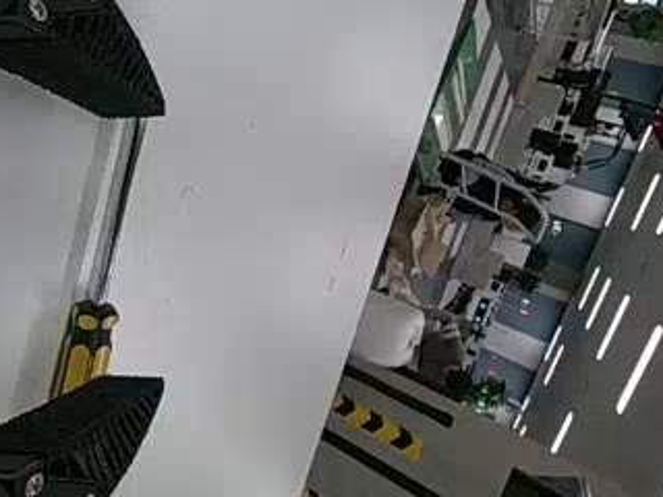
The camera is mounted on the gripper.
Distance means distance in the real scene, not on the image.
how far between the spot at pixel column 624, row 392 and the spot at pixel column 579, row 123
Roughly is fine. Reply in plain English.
distance from the spot at pixel column 624, row 392 to the spot at pixel column 579, row 123 is roughly 5.6 m

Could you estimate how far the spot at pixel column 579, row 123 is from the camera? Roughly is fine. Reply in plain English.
Measured from the camera, the spot at pixel column 579, row 123 is 9.0 m away.

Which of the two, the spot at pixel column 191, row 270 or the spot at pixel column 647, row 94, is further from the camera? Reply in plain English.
From the camera's viewpoint, the farther of the spot at pixel column 191, row 270 and the spot at pixel column 647, row 94 is the spot at pixel column 647, row 94.

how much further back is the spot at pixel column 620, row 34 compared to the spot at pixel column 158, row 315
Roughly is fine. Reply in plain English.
With the spot at pixel column 158, row 315 set to zero depth, the spot at pixel column 620, row 34 sits at 10.8 m.

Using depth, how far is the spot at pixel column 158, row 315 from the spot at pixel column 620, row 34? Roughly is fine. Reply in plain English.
The spot at pixel column 158, row 315 and the spot at pixel column 620, row 34 are 14.1 m apart.

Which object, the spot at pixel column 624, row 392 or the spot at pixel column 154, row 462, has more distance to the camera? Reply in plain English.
When the spot at pixel column 624, row 392 and the spot at pixel column 154, row 462 are compared by camera distance, the farther is the spot at pixel column 624, row 392.

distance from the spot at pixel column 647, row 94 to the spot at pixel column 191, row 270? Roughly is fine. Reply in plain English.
The actual distance between the spot at pixel column 647, row 94 and the spot at pixel column 191, row 270 is close to 14.4 m.

